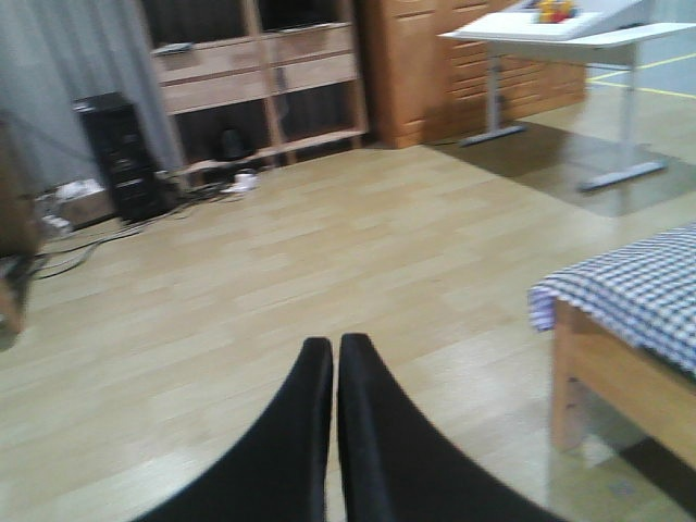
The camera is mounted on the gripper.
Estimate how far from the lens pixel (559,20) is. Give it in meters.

Roughly 2.50 m from the viewpoint.

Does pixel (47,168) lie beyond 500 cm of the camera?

no

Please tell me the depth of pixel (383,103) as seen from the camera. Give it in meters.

Somewhere near 3.42 m.

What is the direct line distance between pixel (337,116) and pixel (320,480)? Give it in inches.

Straight line: 150 in.

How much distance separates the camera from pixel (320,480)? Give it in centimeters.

Estimated at 7 cm.

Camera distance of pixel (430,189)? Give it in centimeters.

274 cm.

